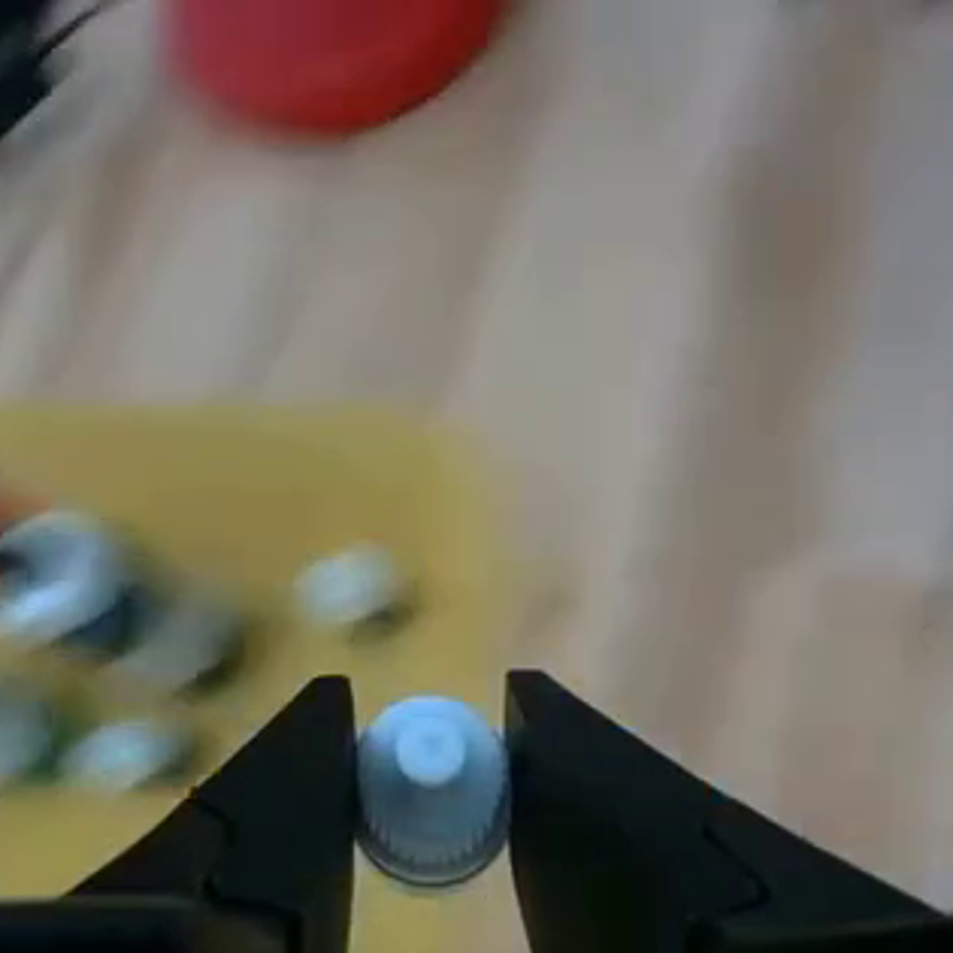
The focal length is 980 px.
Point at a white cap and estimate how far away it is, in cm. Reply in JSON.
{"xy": [434, 760], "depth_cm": 9.1}
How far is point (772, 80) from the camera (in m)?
0.318
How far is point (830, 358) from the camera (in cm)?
28.5
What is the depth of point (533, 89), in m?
0.349
